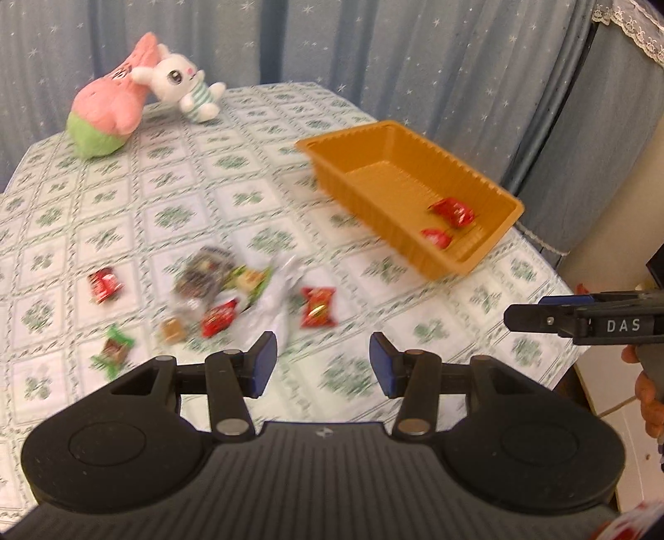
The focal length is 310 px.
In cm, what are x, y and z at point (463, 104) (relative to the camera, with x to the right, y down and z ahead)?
(55.3, -62.6, 101.9)

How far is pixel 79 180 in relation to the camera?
1.258 feet

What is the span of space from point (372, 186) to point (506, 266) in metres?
0.232

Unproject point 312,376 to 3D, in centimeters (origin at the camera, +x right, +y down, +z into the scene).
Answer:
(-0.9, 9.9, 26.0)

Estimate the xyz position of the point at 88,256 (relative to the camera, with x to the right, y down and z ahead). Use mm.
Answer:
(-288, -9, 299)

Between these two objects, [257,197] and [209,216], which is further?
[257,197]

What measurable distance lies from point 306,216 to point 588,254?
57.90 inches

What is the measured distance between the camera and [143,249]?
320 millimetres

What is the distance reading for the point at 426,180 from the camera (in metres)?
0.471

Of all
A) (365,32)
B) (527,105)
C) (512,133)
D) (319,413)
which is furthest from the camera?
(512,133)

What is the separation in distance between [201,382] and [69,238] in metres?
0.380

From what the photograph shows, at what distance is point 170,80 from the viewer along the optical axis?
0.423 metres

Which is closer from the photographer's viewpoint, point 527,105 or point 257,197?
point 257,197

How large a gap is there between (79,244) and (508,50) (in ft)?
4.489

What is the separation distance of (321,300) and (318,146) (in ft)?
0.743

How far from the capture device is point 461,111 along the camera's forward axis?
1043 millimetres

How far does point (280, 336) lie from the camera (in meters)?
0.267

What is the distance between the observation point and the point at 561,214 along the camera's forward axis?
3.165 feet

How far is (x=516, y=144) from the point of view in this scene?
105.1cm

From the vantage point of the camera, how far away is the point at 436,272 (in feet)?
1.056

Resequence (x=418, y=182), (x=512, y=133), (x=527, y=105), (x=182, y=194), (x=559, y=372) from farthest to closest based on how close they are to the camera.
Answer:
(x=512, y=133) > (x=527, y=105) > (x=418, y=182) > (x=182, y=194) > (x=559, y=372)

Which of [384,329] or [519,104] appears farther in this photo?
[519,104]

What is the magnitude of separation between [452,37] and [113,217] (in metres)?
0.985
